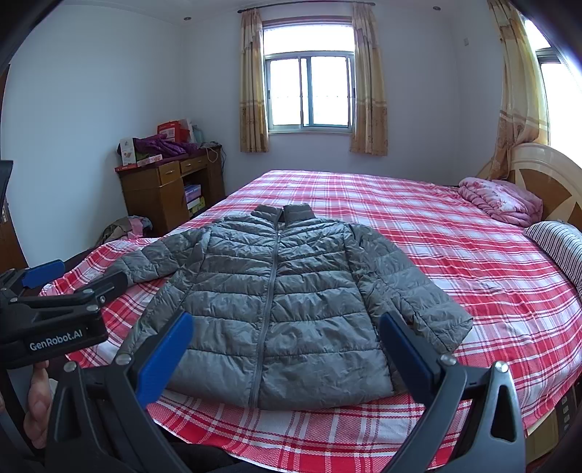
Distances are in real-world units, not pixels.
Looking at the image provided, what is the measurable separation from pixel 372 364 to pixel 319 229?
0.41 m

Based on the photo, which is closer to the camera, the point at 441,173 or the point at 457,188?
the point at 457,188

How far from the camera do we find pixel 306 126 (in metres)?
2.23

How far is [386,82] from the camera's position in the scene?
1697mm

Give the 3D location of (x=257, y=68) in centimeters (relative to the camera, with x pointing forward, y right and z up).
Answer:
(184.9, -29.7, 197.6)

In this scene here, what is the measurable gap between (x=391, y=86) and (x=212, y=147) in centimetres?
210.5

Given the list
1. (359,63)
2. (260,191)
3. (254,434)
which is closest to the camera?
(254,434)

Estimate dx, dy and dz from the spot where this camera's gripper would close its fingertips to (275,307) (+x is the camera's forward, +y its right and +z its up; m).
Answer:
(0.261, -0.018, -0.069)

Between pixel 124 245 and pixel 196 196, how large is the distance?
1698mm

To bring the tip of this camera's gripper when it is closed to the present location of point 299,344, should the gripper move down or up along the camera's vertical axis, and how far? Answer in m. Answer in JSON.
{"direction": "down", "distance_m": 0.106}

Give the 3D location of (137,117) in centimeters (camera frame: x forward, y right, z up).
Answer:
(164.3, -153.2, 136.1)

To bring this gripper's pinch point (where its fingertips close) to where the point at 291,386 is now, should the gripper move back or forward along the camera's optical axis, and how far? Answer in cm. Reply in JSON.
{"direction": "forward", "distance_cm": 12.4}

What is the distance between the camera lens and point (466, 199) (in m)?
1.06

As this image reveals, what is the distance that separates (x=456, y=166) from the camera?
185.6cm

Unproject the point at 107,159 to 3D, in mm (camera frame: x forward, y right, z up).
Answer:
(1455, -1632, 820)

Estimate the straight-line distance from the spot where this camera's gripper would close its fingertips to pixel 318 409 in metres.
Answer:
0.22

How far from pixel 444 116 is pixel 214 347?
2.79 metres

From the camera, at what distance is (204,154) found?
2144 mm

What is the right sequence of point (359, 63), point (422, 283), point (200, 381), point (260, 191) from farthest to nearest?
point (359, 63) > point (260, 191) > point (422, 283) > point (200, 381)

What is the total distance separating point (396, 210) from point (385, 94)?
5.916 feet

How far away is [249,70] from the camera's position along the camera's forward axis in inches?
73.62

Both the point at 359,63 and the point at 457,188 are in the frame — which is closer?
the point at 457,188

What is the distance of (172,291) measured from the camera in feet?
1.35

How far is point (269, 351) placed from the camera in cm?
30.7

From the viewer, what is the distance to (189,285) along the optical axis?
443 millimetres

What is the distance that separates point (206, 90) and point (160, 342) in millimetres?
3012

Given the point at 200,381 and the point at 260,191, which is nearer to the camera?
the point at 200,381
